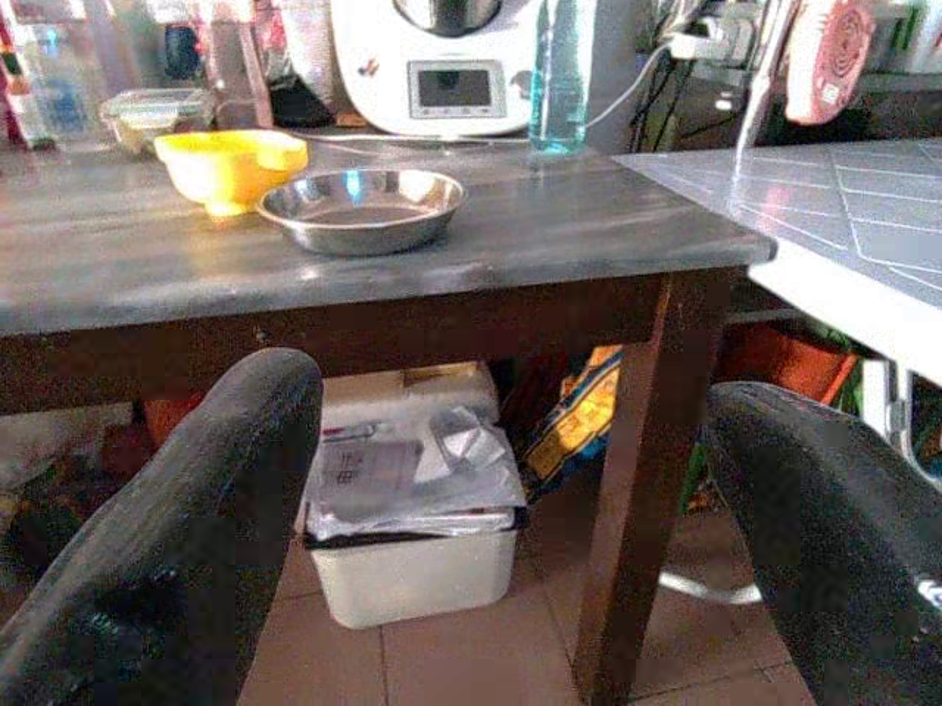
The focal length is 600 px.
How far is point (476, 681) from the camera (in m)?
0.89
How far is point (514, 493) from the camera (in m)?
0.88
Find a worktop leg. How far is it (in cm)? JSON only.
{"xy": [666, 371], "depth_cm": 53.7}
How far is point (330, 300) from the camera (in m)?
0.41
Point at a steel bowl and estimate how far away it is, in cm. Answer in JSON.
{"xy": [355, 212], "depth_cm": 51.3}
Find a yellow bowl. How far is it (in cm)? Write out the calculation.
Pixel: (224, 169)
Opposite edges: (169, 176), (300, 169)
Apparent size = √((300 − 169)² + (176 − 169)²) = 131 px
Physical size ≈ 11.1 cm
Depth = focal length × physical size / apparent size = 600 × 11.1 / 131 = 50.8 cm
